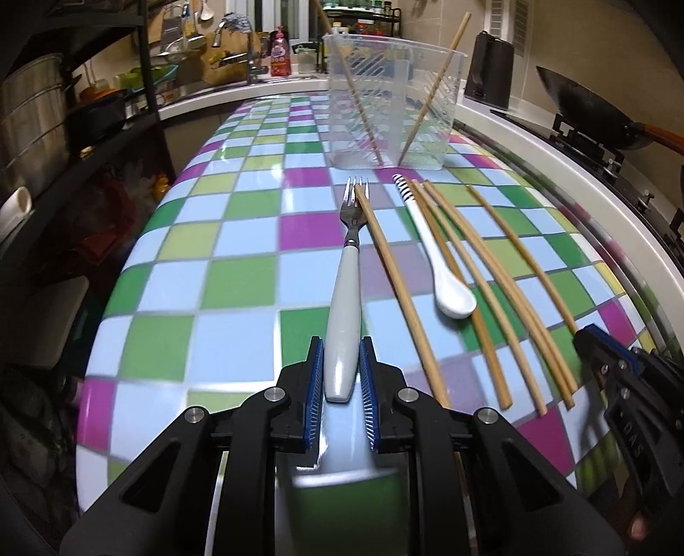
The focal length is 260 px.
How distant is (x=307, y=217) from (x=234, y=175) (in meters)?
0.12

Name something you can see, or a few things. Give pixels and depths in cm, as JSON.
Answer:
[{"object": "fork", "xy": [344, 300], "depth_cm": 14.1}, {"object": "white ceramic spoon", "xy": [444, 274], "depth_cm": 15.8}]

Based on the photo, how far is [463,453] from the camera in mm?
63

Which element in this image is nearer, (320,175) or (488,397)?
(488,397)

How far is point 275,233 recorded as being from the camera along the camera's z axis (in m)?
0.20

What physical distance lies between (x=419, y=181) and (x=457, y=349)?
19.6 centimetres

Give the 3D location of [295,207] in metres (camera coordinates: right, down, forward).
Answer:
(-0.041, -0.061, 0.220)

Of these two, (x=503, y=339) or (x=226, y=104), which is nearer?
(x=503, y=339)

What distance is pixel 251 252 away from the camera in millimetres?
179

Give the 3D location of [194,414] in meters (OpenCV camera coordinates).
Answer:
(-0.046, 0.042, 0.064)

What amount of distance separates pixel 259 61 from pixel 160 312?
131.2 centimetres

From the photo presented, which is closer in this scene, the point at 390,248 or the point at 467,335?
the point at 467,335

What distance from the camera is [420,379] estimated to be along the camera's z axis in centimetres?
12.1

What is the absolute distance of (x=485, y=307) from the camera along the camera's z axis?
0.493 ft

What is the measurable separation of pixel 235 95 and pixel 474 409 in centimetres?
92.4

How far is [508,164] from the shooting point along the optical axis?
348 mm

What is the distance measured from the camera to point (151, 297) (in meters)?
0.14

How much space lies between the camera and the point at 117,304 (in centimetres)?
13.8
